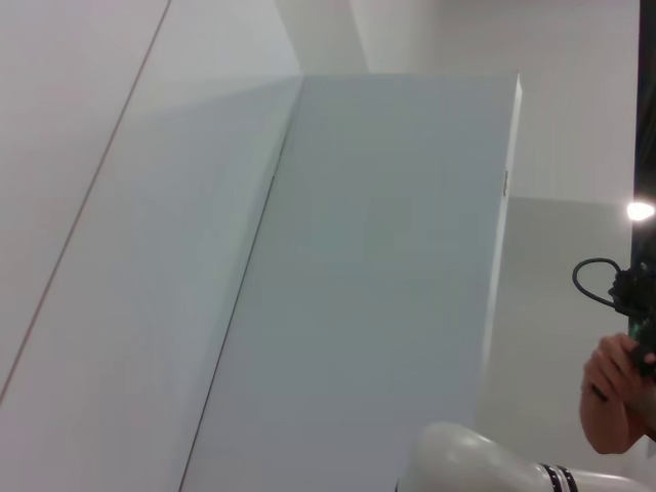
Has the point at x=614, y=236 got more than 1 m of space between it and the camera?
Yes
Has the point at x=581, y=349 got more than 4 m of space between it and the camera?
No
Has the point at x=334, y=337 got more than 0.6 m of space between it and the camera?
Yes
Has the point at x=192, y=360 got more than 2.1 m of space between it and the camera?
No
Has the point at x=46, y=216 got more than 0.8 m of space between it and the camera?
No
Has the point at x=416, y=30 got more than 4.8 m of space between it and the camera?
No
